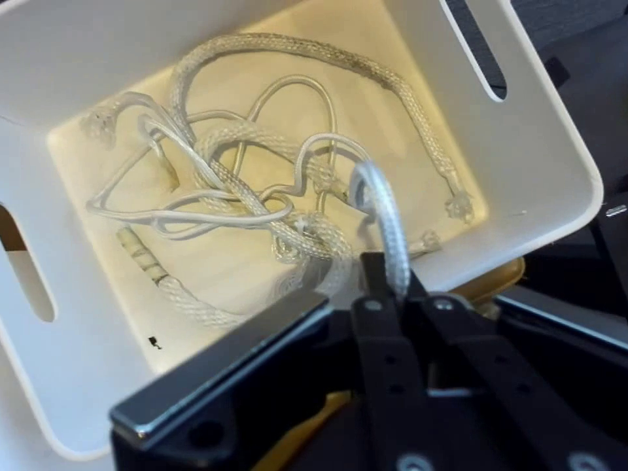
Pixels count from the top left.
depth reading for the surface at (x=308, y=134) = 0.46 m
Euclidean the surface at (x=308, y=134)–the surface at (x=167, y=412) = 0.39 m
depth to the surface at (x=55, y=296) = 0.37 m
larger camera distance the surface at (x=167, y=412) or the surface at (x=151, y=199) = the surface at (x=151, y=199)
